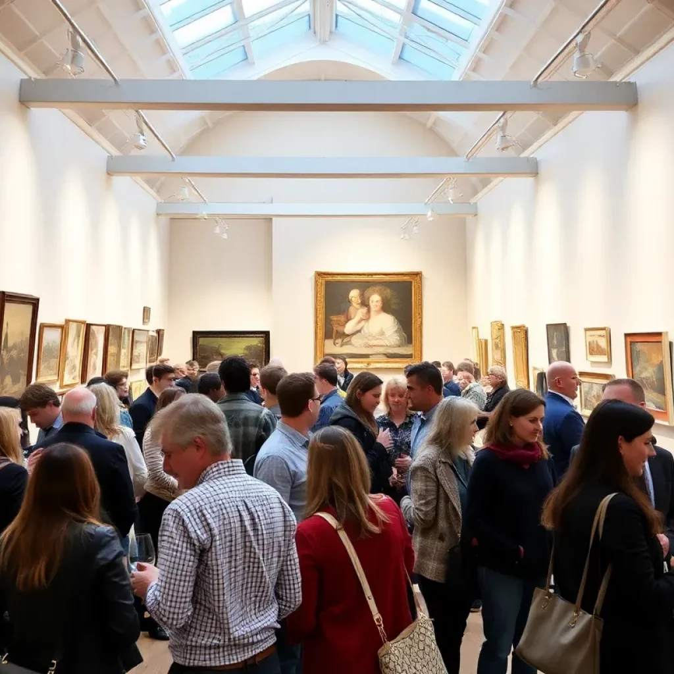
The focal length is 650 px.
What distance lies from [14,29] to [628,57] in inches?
325

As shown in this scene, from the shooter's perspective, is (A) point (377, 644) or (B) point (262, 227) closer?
(A) point (377, 644)

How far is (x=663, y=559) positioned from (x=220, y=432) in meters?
1.98

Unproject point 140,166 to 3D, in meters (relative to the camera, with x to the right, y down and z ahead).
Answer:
(-3.93, -3.42, 12.92)

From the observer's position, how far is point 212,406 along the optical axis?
2621 millimetres

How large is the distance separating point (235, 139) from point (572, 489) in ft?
58.6

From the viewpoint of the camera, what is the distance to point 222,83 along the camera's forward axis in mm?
8828

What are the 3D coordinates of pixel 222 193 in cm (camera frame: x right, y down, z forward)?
(-342, -430, 1931)

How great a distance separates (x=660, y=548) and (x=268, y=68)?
1712 cm

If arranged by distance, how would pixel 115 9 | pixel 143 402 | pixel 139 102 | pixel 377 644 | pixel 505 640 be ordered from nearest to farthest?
pixel 377 644
pixel 505 640
pixel 143 402
pixel 139 102
pixel 115 9

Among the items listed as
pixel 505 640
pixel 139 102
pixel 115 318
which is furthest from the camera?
pixel 115 318

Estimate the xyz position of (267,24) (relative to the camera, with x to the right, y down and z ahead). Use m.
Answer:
(-1.67, -7.54, 15.55)

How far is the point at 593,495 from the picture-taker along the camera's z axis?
2.77 meters

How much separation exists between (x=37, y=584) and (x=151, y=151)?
14658 millimetres

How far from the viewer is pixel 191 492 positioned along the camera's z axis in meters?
2.44

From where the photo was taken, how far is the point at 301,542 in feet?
8.96

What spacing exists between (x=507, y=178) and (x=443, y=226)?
14.7 feet

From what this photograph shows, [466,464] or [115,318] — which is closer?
[466,464]

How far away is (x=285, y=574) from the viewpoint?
2643 millimetres

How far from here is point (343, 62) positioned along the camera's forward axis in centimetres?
1773

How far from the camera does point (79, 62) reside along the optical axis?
22.9 feet

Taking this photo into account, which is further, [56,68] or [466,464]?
[56,68]

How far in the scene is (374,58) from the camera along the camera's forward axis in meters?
17.3
